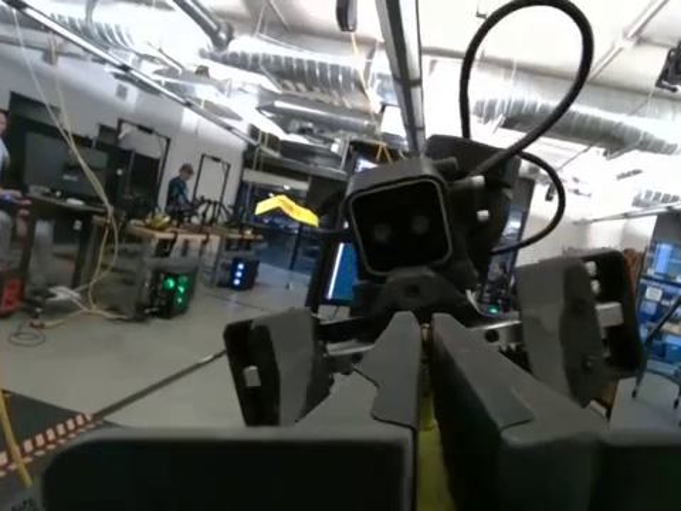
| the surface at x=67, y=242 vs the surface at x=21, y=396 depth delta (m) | 1.69 |
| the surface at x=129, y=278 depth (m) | 4.49 |
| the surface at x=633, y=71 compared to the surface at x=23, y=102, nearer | surface at x=633, y=71 |
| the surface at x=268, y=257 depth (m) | 5.96 |
